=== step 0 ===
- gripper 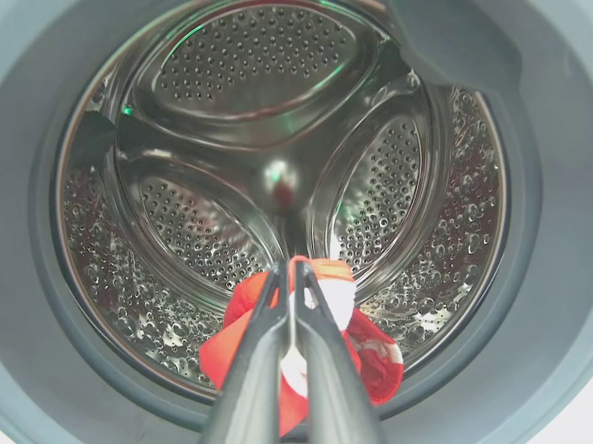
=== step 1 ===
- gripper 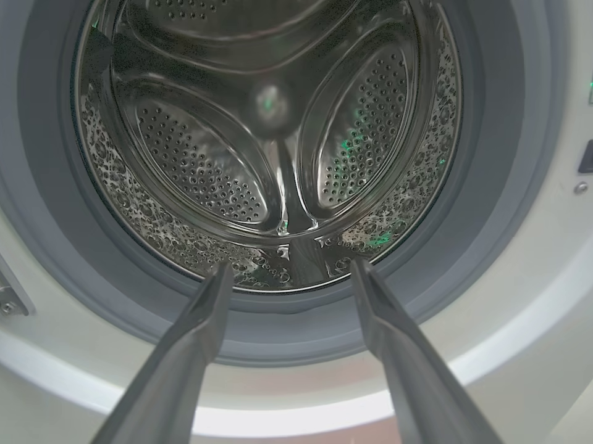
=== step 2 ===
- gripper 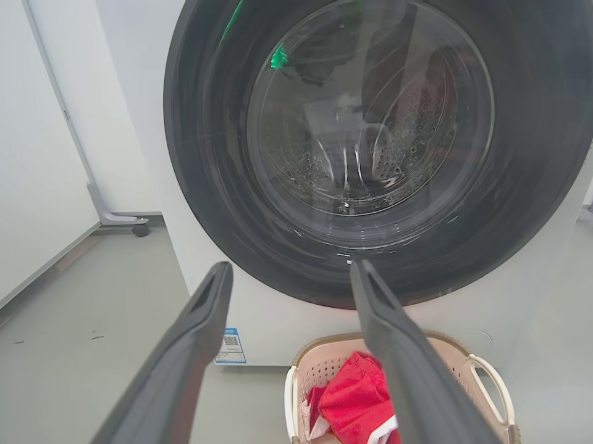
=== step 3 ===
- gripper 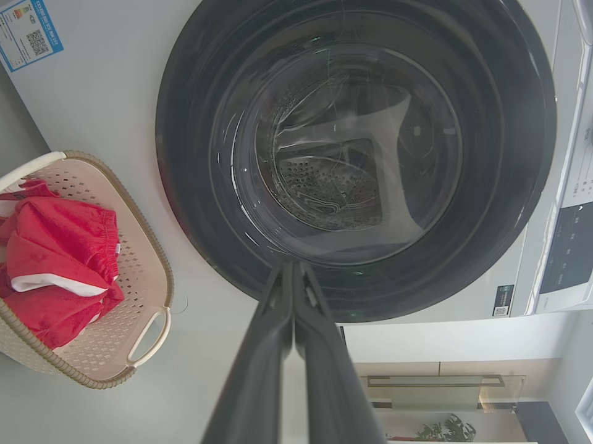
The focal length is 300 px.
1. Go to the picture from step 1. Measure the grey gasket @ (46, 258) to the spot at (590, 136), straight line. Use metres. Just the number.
0.308
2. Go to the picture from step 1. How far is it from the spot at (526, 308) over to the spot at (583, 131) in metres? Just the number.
0.127
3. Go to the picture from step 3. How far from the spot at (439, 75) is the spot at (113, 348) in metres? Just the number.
0.490
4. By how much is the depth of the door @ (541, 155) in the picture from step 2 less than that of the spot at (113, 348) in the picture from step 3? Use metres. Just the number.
0.077
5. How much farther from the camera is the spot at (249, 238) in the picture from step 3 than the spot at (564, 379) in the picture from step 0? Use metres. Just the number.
0.263
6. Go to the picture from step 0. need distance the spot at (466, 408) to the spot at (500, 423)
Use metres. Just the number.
0.023
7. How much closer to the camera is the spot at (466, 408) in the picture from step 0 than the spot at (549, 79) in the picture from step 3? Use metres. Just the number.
0.080
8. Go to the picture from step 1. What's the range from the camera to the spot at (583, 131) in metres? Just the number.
0.157
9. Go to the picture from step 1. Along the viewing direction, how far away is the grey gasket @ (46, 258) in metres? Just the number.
0.167
